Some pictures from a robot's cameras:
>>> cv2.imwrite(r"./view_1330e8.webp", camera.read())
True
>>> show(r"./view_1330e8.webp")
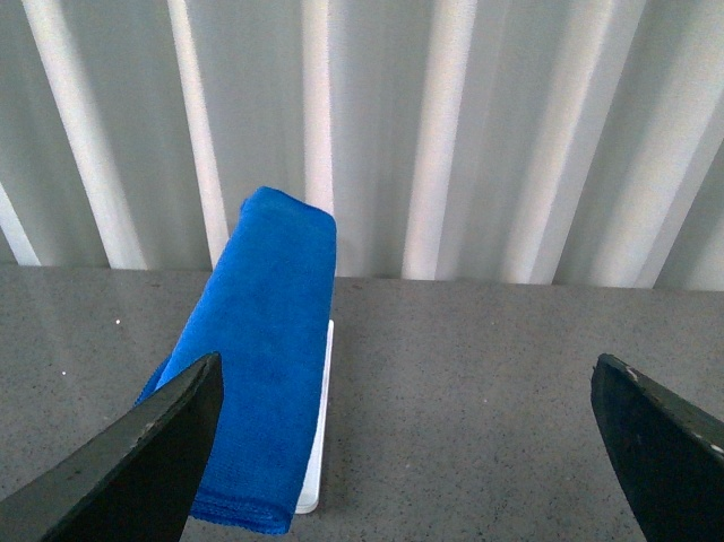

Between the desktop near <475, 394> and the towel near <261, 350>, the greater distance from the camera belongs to the desktop.
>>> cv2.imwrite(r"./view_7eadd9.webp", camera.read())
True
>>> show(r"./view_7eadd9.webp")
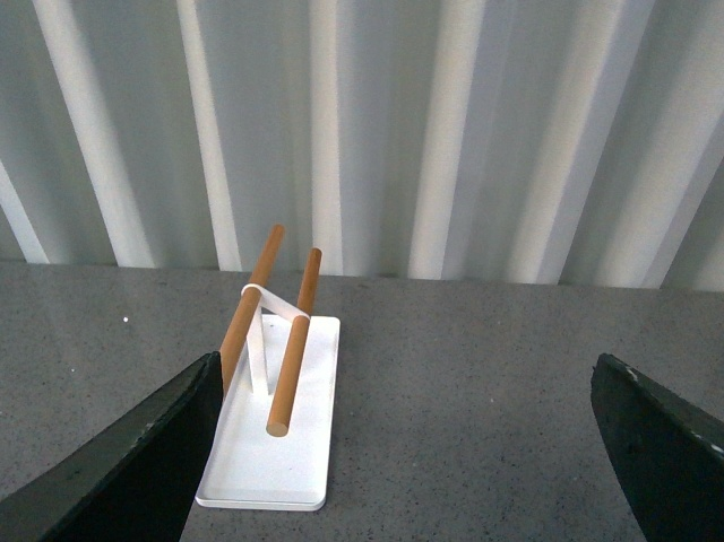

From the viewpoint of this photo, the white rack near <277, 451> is 0.41 m away.
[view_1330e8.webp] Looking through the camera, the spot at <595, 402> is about 0.10 m away.
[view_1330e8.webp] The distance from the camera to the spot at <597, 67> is 0.51 m.
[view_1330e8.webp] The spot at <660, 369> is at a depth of 0.54 m.
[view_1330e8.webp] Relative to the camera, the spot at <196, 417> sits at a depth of 0.09 m.
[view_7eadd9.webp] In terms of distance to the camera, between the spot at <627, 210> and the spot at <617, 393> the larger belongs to the spot at <627, 210>.
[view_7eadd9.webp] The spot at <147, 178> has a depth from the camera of 0.62 m.
